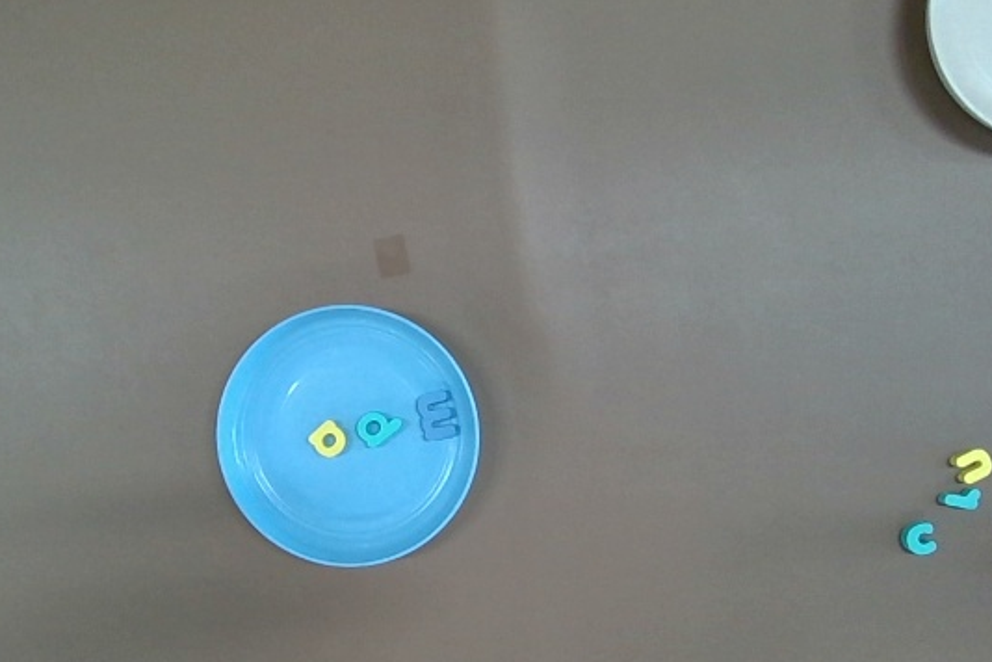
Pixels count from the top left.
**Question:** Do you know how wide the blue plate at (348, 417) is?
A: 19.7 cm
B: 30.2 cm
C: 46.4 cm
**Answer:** A

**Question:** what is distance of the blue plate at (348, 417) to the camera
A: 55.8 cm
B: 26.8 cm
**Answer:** A

